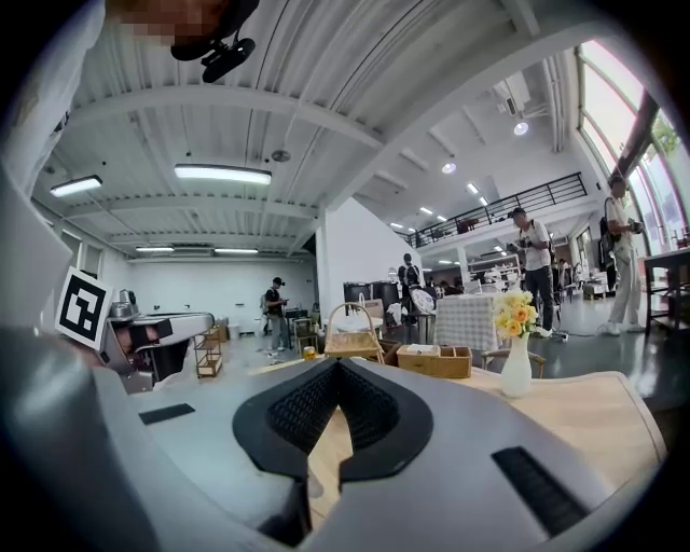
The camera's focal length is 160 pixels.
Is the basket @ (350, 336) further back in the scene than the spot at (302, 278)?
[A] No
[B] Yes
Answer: [A]
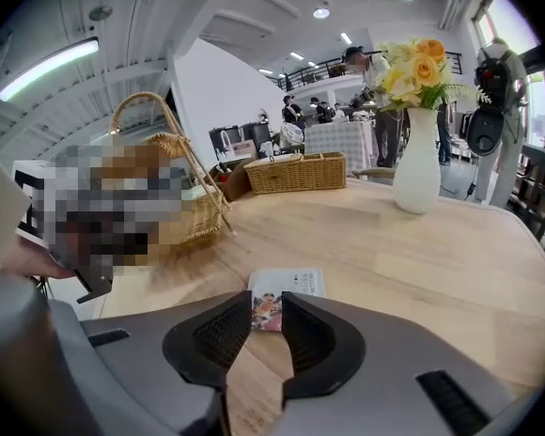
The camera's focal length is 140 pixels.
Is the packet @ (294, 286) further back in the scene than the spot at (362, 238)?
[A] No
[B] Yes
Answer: [A]
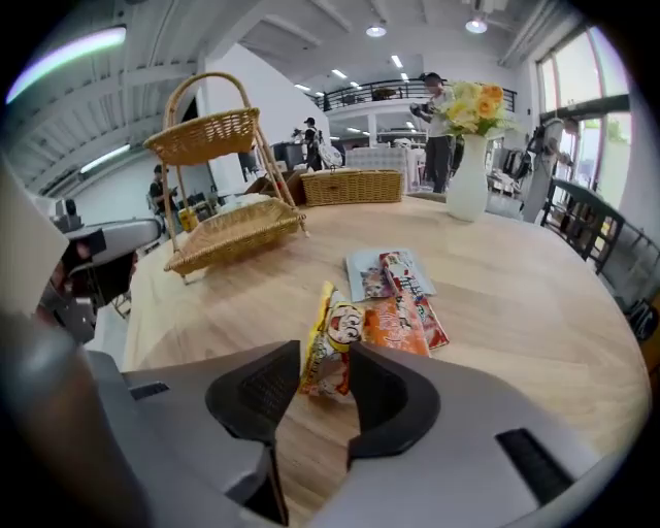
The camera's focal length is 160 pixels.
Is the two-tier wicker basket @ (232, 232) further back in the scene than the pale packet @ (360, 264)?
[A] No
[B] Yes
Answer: [B]
